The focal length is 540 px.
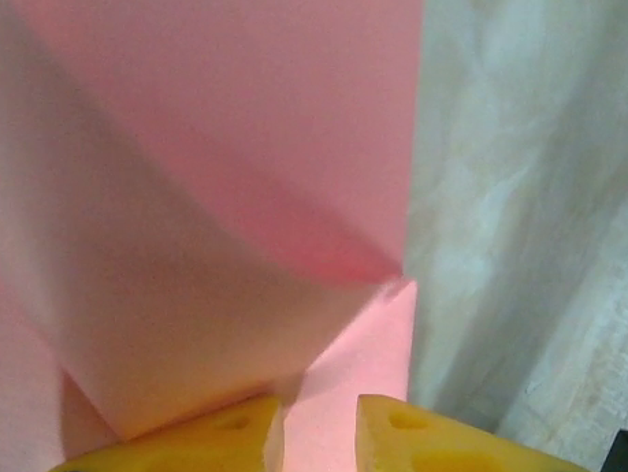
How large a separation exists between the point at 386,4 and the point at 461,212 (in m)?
0.05

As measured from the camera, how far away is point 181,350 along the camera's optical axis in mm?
75

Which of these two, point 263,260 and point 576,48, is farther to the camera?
point 576,48

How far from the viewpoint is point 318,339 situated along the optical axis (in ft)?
0.31

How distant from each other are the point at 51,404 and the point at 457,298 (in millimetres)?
95

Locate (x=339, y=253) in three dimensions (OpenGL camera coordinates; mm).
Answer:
(4, -3, -92)

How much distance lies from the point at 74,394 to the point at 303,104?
4.8 centimetres

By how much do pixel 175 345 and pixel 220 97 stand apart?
3.4 centimetres

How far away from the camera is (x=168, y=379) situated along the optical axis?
7.5cm

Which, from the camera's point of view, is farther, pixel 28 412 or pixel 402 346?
pixel 402 346

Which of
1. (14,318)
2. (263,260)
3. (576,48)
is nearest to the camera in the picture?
(14,318)

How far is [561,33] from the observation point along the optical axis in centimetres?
12.6

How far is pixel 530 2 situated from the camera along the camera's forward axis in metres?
0.11

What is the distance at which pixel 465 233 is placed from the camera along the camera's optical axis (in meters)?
0.12

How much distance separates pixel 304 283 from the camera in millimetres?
88

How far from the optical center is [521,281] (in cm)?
15.9

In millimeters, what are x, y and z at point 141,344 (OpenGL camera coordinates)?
(-22, -14, -70)

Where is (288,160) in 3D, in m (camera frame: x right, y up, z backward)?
(-0.004, 0.011, -0.078)

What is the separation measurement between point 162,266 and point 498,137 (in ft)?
0.28

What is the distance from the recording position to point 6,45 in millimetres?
49

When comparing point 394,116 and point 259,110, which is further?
point 394,116

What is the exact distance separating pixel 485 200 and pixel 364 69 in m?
0.06

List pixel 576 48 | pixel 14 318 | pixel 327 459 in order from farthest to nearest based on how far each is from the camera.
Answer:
pixel 576 48, pixel 327 459, pixel 14 318
